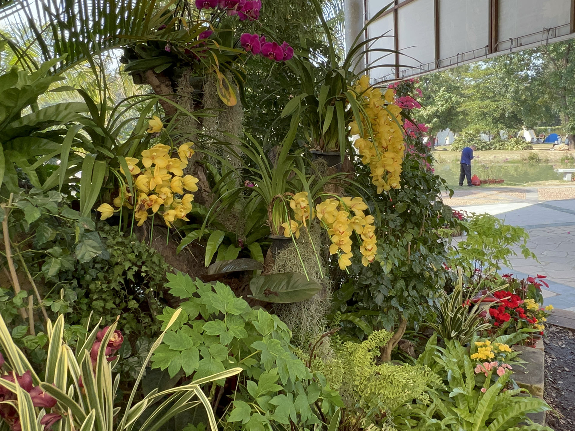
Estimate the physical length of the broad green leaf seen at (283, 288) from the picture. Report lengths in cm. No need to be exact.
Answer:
Roughly 30 centimeters
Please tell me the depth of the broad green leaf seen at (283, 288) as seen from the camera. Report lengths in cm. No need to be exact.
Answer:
Roughly 216 centimeters
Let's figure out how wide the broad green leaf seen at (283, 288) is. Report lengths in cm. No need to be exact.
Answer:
Roughly 13 centimeters
